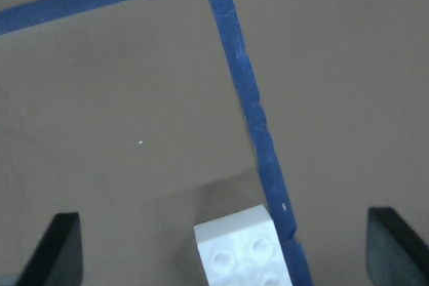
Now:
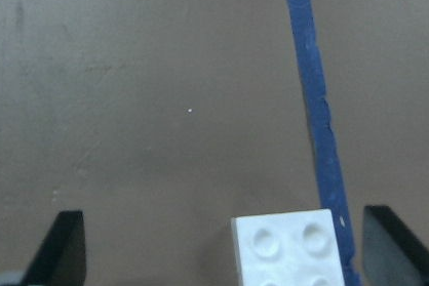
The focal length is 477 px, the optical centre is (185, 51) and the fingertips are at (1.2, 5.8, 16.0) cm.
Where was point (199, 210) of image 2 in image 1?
[166, 225]
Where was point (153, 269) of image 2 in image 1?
[136, 279]
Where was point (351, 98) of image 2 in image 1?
[283, 98]
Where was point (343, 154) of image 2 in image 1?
[280, 150]
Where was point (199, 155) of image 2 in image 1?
[157, 179]
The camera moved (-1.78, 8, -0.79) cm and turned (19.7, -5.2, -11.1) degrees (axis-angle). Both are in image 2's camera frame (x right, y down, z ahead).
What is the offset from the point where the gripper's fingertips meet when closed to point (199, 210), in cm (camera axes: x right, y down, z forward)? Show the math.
Same point in image 1: (166, 225)
Lens distortion: small
Without the rotation = (166, 225) rotated by (-19.7, 5.2, 11.1) degrees = (151, 441)
Disparity in y = 441 − 210 = 231 px
Pixels from centre = 441 − 51 = 390 px
Depth = (focal length × move down − pixels from centre × move ahead) / disparity = (477 × 8 − 390 × (-0.79)) / 231 = (3816 − (-308.1)) / 231 = 4124.1 / 231 = 17.9 cm
Right of the camera = (x − centre x) × depth / focal length = (199 − 185) × 17.9 / 477 = 0.5 cm
Down from the camera = (y − centre y) × depth / focal length = (210 − 51) × 17.9 / 477 = 6.0 cm
Offset = (right, down, depth) − fingertips = (0.5, 6.0, 17.9) − (1.2, 5.8, 16.0) = (-0.7, 0.2, 1.9) cm
Would the fingertips close on that exact spot? no
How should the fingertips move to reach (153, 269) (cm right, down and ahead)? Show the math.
Same point in image 1: (136, 279)
Lens distortion: small
Without the rotation = (136, 279) rotated by (-19.7, 5.2, 11.1) degrees = (99, 511)
Disparity in y = 511 − 269 = 242 px
Pixels from centre = 511 − 51 = 460 px
Depth = (focal length × move down − pixels from centre × move ahead) / disparity = (477 × 8 − 460 × (-0.79)) / 242 = (3816 − (-363.4)) / 242 = 4179.4 / 242 = 17.3 cm
Right of the camera = (x − centre x) × depth / focal length = (153 − 185) × 17.3 / 477 = -1.2 cm
Down from the camera = (y − centre y) × depth / focal length = (269 − 51) × 17.3 / 477 = 7.9 cm
Offset = (right, down, depth) − fingertips = (-1.2, 7.9, 17.3) − (1.2, 5.8, 16.0) = (-2.4, 2.1, 1.3) cm
Would the fingertips close on that exact spot? no
